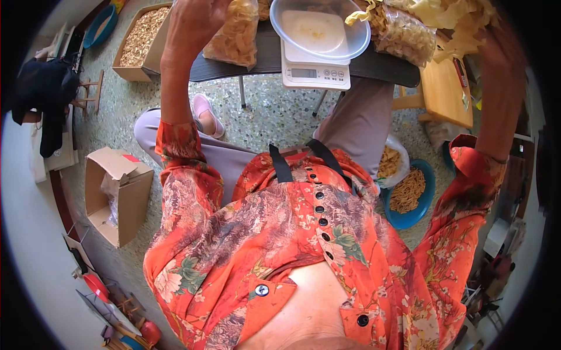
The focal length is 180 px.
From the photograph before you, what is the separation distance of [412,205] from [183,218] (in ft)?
4.101

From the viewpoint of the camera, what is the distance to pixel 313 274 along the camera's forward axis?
151mm

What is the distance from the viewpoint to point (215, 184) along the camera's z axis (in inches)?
12.52

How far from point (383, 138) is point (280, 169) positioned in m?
0.275

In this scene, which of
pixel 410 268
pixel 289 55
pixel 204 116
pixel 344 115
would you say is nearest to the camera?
pixel 410 268

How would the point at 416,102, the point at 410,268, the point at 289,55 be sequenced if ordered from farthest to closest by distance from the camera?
the point at 416,102, the point at 289,55, the point at 410,268

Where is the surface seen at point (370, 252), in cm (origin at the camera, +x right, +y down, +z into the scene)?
(11.6, 10.2, 18.7)

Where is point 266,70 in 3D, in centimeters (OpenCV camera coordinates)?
(-2.3, -19.9, 31.3)

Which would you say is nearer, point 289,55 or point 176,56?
point 176,56

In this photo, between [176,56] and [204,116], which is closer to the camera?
[176,56]

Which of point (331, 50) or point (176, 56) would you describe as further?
point (331, 50)

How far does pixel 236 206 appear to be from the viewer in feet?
1.041

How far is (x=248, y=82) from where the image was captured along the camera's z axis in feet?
2.570

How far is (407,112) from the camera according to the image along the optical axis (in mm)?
871

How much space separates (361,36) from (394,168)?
2.423 feet

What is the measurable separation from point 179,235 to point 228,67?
0.309m

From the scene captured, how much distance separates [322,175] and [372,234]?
176 millimetres

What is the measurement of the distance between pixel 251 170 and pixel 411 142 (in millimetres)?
1057

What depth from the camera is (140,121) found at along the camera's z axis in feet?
1.073

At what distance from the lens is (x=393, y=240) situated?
21.5 cm

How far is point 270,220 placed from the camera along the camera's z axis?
25.7 cm

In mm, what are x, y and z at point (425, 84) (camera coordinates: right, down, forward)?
(514, -302, 407)

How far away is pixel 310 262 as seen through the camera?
160mm
